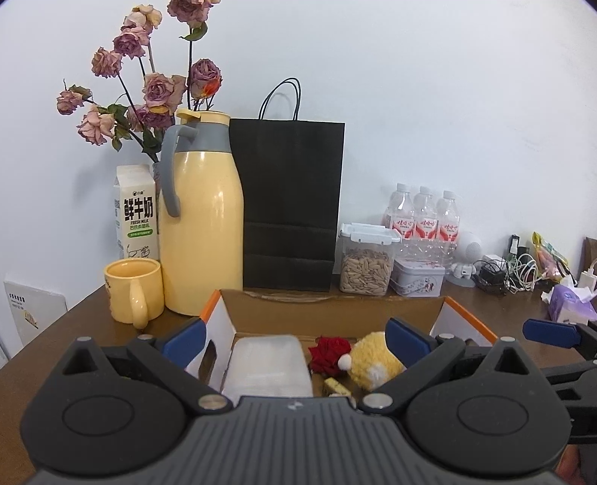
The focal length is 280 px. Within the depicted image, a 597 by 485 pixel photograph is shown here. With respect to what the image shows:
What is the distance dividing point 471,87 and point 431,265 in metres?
0.499

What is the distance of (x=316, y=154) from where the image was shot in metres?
0.500

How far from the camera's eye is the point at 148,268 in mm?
412

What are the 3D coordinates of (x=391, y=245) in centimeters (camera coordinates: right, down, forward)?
(17.8, 0.5, 51.7)

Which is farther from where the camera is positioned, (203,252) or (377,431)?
(203,252)

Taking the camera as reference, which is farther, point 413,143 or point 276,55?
point 413,143

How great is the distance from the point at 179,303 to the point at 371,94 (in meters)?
0.587

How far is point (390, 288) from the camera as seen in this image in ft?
1.910

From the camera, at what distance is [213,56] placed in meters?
0.540

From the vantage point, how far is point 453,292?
0.578 metres

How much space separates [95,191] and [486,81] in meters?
1.109

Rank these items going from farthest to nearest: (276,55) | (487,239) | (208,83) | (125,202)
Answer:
(487,239), (276,55), (125,202), (208,83)

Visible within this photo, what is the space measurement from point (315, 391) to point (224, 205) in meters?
0.278

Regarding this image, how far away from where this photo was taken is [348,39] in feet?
1.765

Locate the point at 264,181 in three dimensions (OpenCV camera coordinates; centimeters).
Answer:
(-6.3, -11.4, 51.9)

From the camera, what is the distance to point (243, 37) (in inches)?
20.86

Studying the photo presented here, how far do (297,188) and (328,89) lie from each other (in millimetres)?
263

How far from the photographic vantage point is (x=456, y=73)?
21.90 inches

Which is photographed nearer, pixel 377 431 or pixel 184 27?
pixel 377 431

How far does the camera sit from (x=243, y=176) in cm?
51.9

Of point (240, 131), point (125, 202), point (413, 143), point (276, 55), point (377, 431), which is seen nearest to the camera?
point (377, 431)

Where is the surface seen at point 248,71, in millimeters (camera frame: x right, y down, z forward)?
(-112, -392, 554)

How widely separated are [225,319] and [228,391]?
0.168 metres
